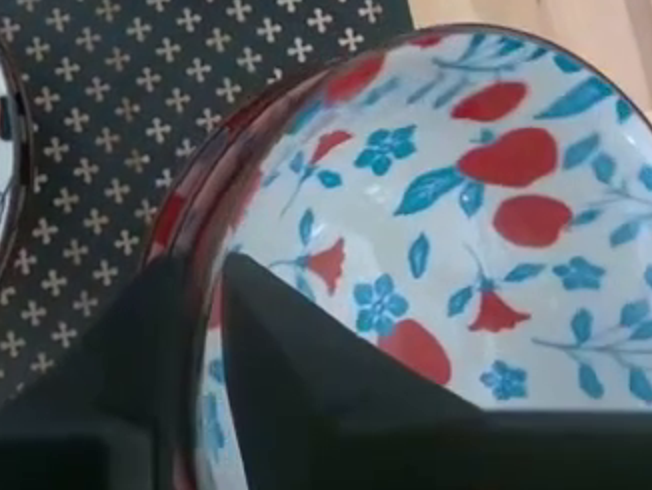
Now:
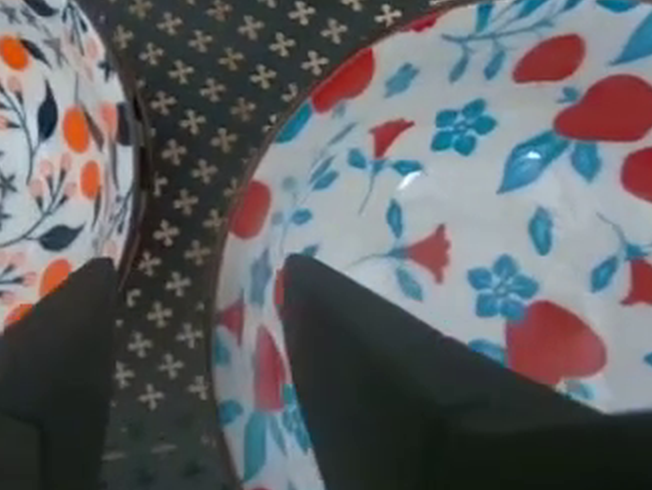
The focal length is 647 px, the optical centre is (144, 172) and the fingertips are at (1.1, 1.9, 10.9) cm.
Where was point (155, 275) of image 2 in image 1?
[30, 273]
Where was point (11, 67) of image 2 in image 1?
out of view
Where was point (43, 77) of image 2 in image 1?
out of view
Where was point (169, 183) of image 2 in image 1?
[49, 180]
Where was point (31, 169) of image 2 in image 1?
out of view
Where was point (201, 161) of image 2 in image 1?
[83, 159]
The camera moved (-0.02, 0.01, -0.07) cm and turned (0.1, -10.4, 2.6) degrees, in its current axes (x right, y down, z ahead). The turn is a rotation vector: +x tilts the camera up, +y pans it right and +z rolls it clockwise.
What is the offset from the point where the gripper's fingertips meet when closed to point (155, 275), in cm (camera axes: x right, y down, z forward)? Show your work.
Match in image 1: (30, 273)
Lens distortion: small
Corrected for the turn = (30, 273) rotated by (-0.1, 10.4, -2.6) degrees = (153, 275)
Disparity in x = 153 − 155 = -2 px, too small to triangulate
Depth by eye ≈ 20.1 cm
Right of the camera = (x − centre x) × depth / focal length = (155 − 144) × 20.1 / 647 = 0.3 cm
Down from the camera = (y − centre y) × depth / focal length = (275 − 172) × 20.1 / 647 = 3.2 cm
Offset = (right, down, depth) − fingertips = (0.3, 3.2, 20.1) − (1.1, 1.9, 10.9) = (-0.8, 1.3, 9.2) cm
If I closed now, would that point be between the fingertips? no
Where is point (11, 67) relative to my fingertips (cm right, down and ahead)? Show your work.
Match in image 1: out of view, so can't triangulate
Depth by eye ≈ 18.3 cm
Right of the camera = (x − centre x) × depth / focal length = (11 − 144) × 18.3 / 647 = -3.8 cm
Down from the camera = (y − centre y) × depth / focal length = (67 − 172) × 18.3 / 647 = -3.0 cm
Offset = (right, down, depth) − fingertips = (-3.8, -3.0, 18.3) − (1.1, 1.9, 10.9) = (-4.9, -4.9, 7.4) cm
If I closed now, would that point be between the fingertips? no
